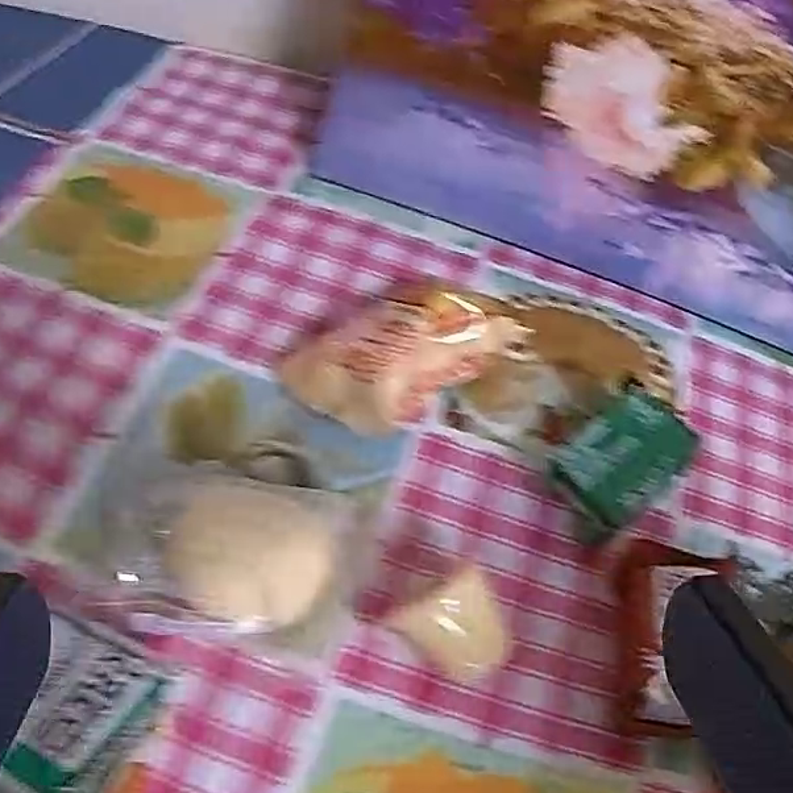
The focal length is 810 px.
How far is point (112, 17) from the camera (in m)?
0.56
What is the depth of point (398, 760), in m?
0.26
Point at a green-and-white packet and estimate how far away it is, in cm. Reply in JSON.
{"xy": [90, 705], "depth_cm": 21.5}
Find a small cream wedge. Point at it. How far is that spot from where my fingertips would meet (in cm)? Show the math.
Where the fingertips would meet: pixel (349, 570), depth: about 13.1 cm
Small cream wedge: pixel (463, 619), depth: about 26.4 cm
Ahead = object depth - fingertip depth = 26.4 - 13.1 = 13.3 cm
Right of the fingertips: about 3.8 cm
Down from the fingertips: about 5.4 cm
Total distance = sqrt(ahead^2 + right^2 + down^2) = sqrt(13.3^2 + 3.8^2 + 5.4^2) = 14.8 cm
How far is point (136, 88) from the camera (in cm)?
51.1
